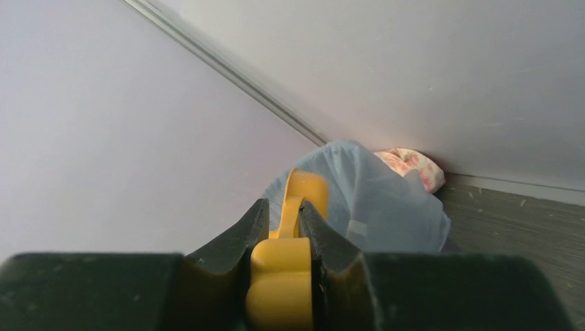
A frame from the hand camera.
1. What's the distance from my viewpoint to the surface at 481,186, in inches? Answer in a sentence.
In this image, the depth of the surface at 481,186 is roughly 20.6 inches.
2. Where along the depth axis is the surface at 166,123, counting from the camera, in inches? Answer in a sentence.
The surface at 166,123 lies at roughly 29.3 inches from the camera.
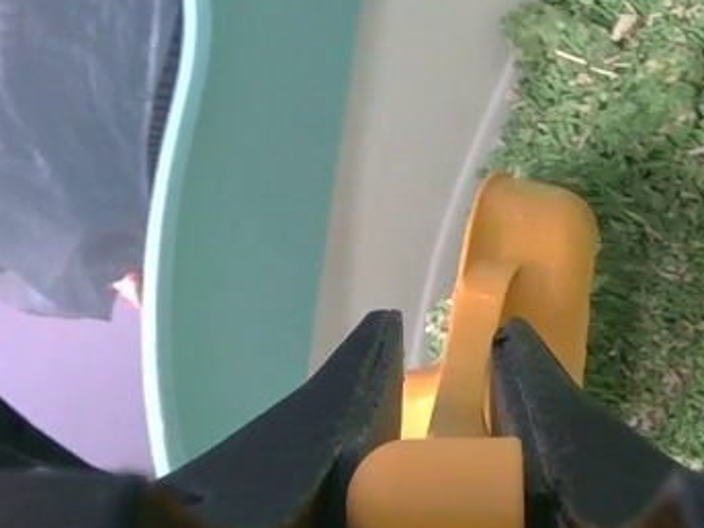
3. What's the distance from my viewpoint to the surface at 441,205, in inches? Answer in a sentence.
In this image, the depth of the surface at 441,205 is roughly 13.1 inches.
4. Where along the depth axis is the surface at 332,95, counting from the camera, in inches? Answer in a sentence.
The surface at 332,95 lies at roughly 12.0 inches from the camera.
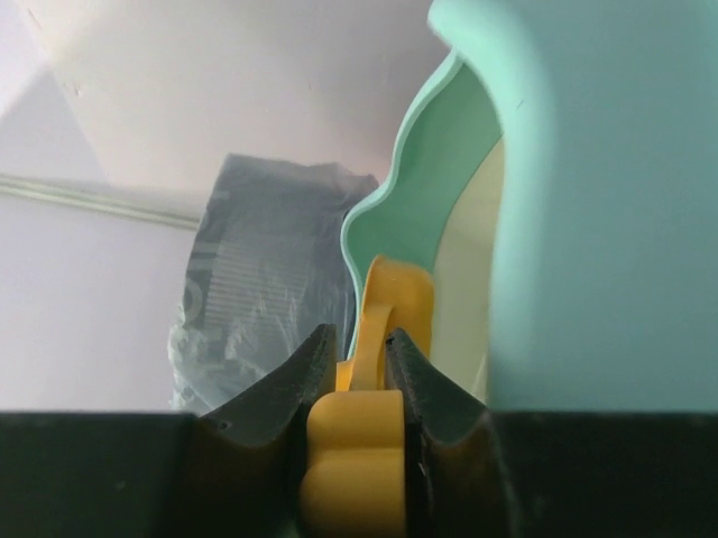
5. What's the distance from my viewpoint to the surface at 166,430, in inches? Answer in a sentence.
In this image, the depth of the surface at 166,430 is roughly 1.3 inches.
6. Where along the depth axis is the surface at 580,102, counting from the camera, in inches? Answer in a sentence.
The surface at 580,102 lies at roughly 5.7 inches from the camera.
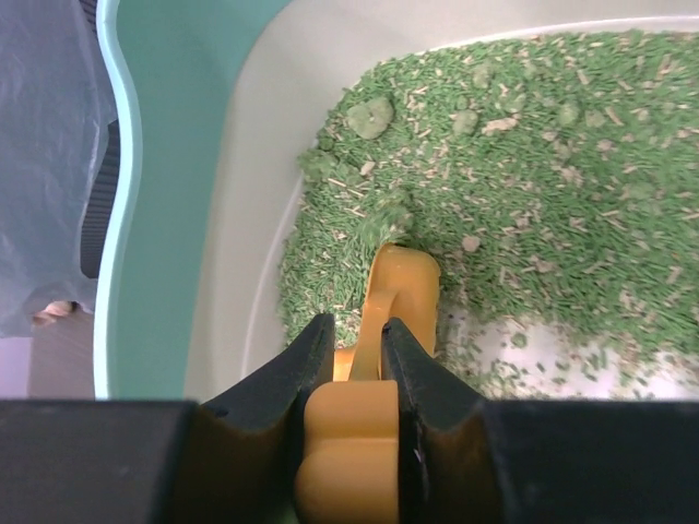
7. What's the distance from my viewpoint to the surface at 94,188, in inches? Answer in a sentence.
In this image, the depth of the surface at 94,188 is roughly 9.2 inches.
8. Where along the depth axis is the surface at 569,164, counting from the camera, in inches? Answer in a sentence.
The surface at 569,164 lies at roughly 9.2 inches from the camera.
